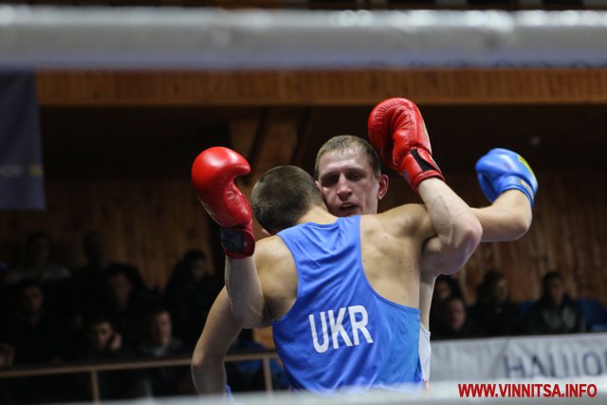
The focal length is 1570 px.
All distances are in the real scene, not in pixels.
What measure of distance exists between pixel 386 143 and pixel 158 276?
10005 mm

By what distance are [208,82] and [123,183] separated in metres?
3.73

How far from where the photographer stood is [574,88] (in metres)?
11.6

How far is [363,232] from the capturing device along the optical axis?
361cm

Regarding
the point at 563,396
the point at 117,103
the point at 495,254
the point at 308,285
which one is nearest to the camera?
the point at 563,396

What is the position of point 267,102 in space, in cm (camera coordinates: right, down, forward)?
(-24, -67, 1061)

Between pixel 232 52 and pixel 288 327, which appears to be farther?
pixel 288 327

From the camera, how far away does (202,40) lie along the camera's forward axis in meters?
1.67

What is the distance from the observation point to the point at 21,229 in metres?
13.3

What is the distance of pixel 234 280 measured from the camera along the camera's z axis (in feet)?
11.1

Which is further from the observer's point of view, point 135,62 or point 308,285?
point 308,285

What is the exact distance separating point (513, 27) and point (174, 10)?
1.24 feet

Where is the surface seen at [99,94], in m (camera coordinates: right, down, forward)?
(-1.32, -0.70, 10.16)

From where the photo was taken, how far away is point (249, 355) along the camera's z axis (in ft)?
30.5

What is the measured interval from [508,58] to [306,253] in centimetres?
184

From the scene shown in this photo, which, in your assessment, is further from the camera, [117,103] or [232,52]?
[117,103]

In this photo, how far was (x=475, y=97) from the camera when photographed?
37.0 feet

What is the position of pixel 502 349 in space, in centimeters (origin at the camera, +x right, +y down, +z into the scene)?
(127, 94, 1007)

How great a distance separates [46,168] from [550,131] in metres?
4.18

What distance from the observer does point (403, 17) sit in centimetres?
174

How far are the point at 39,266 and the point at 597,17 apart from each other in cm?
897

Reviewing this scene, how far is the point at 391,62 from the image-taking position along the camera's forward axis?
5.87 ft

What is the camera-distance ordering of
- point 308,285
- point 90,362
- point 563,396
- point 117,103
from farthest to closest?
point 117,103 → point 90,362 → point 308,285 → point 563,396
